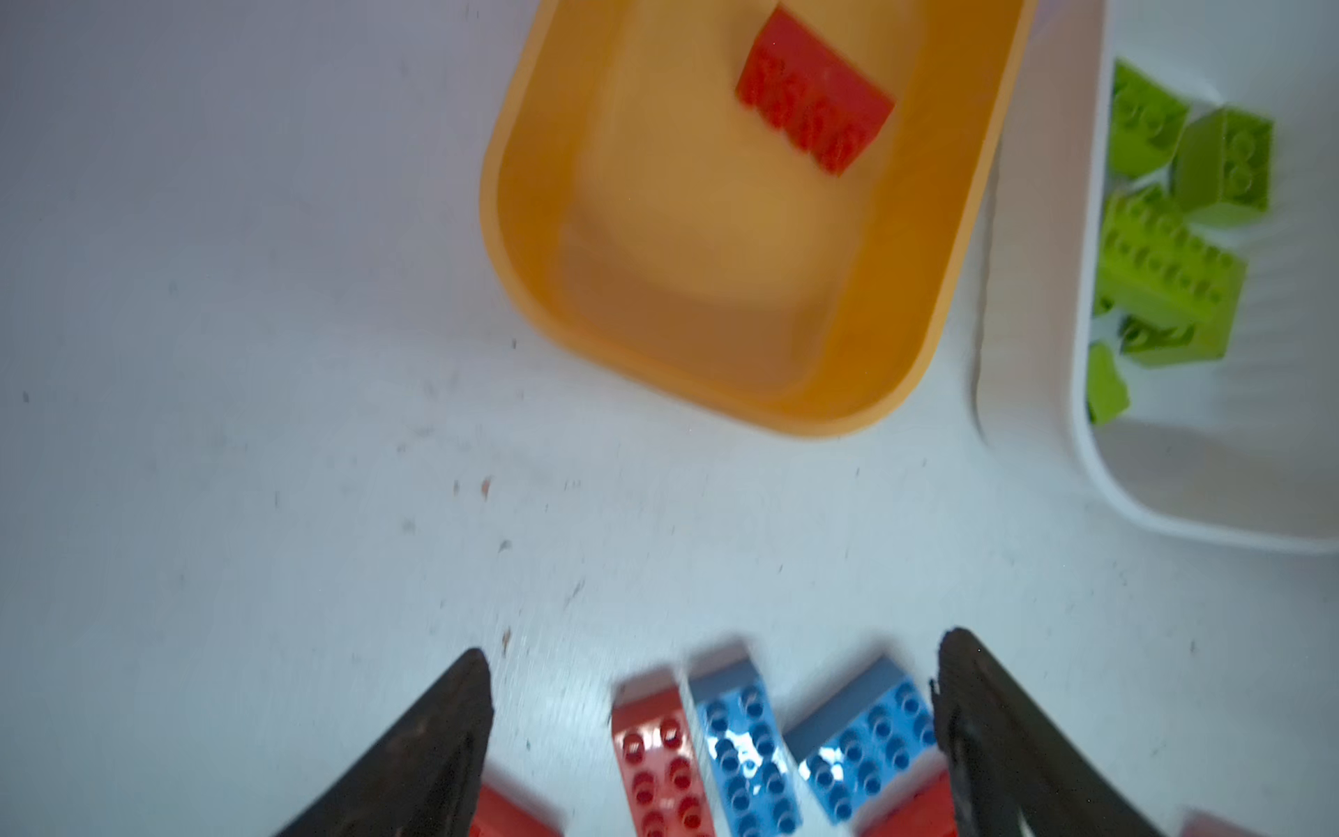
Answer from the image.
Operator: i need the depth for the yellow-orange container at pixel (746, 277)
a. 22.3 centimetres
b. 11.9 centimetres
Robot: a. 22.3 centimetres
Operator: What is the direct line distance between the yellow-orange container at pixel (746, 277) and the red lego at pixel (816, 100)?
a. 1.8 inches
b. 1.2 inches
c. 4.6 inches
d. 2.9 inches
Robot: d. 2.9 inches
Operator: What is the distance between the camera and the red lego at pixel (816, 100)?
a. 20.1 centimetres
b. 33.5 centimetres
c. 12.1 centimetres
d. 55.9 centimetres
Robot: a. 20.1 centimetres
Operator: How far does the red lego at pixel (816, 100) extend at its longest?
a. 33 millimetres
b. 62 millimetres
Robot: b. 62 millimetres
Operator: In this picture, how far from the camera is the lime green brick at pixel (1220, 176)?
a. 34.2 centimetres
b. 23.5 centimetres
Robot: b. 23.5 centimetres
